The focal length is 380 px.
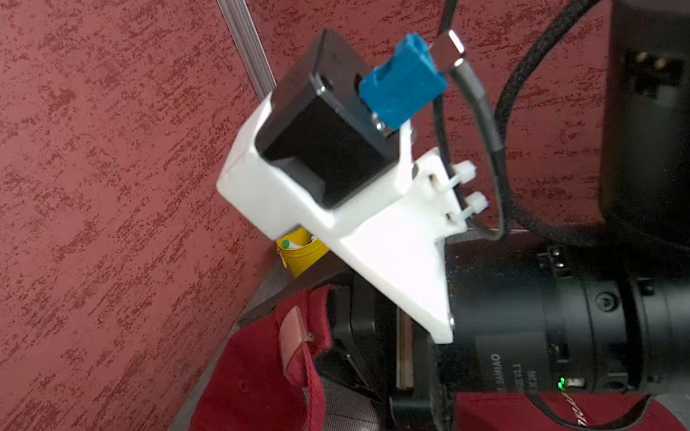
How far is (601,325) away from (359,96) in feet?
0.331

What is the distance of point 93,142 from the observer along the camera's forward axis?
483mm

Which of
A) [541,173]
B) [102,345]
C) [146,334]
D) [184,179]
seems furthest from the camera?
[541,173]

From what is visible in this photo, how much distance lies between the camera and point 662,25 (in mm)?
94

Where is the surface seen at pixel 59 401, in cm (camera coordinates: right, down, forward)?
(-37.9, 23.1, 43.5)

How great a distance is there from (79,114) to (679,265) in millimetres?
576

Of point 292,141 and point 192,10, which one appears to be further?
point 192,10

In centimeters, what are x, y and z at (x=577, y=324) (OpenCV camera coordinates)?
(7.2, 3.3, 13.3)

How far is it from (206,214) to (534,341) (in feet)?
2.001

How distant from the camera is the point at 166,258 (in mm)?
585

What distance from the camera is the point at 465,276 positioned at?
147 mm

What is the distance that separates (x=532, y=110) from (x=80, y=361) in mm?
735

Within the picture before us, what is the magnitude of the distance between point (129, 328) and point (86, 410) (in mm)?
119

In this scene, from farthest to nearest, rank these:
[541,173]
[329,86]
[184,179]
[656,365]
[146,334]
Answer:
[541,173], [184,179], [146,334], [656,365], [329,86]

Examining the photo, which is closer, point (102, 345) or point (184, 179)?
point (102, 345)

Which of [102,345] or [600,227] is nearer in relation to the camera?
[600,227]

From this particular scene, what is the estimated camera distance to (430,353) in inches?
5.11

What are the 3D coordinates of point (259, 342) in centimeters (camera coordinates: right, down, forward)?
(-4.2, 5.8, 17.8)

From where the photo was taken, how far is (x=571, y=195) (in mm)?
703

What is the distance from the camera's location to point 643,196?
0.115m

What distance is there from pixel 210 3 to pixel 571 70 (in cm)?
56.4

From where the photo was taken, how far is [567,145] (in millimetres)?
656

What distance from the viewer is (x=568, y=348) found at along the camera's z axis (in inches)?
5.28
